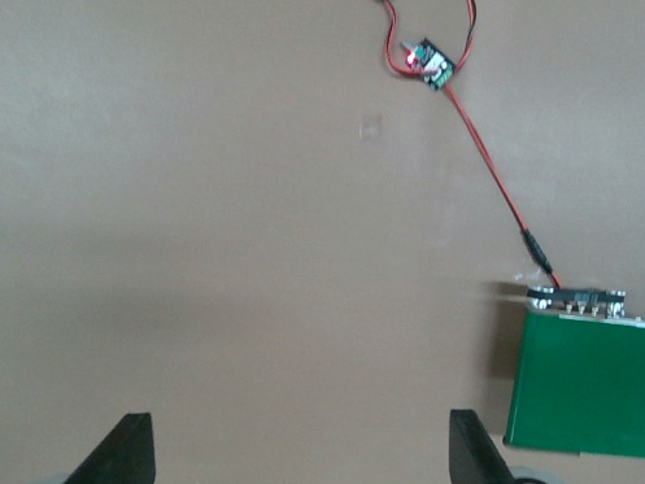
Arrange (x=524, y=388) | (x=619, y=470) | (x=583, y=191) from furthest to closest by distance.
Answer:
(x=619, y=470) > (x=583, y=191) > (x=524, y=388)

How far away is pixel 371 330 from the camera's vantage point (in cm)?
59.5

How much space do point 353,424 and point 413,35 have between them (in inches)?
18.07

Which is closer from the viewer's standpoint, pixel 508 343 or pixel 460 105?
pixel 460 105

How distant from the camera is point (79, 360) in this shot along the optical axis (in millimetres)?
598

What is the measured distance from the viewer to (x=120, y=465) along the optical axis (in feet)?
0.423

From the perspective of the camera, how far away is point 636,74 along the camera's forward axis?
1.827ft

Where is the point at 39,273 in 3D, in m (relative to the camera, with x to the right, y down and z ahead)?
(-0.326, 0.036, 0.585)

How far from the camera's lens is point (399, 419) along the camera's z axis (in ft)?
1.999

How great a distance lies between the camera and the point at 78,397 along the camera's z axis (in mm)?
604

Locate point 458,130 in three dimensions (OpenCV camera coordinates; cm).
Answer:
(15.5, -12.7, 56.5)

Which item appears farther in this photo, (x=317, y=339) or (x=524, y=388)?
(x=317, y=339)

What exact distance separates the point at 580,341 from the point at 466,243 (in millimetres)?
160

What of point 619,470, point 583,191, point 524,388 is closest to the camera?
point 524,388

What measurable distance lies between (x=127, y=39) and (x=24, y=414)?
45.3 centimetres

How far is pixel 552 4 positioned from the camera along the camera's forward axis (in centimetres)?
54.7

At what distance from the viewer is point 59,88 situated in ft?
1.833

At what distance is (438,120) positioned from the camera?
564 mm

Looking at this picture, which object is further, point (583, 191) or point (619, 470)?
point (619, 470)

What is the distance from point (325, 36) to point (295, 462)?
0.501 m

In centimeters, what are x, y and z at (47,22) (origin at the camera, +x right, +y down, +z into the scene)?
(-30.1, -24.0, 55.0)

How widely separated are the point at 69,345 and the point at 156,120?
28.3 centimetres

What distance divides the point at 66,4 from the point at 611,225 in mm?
665
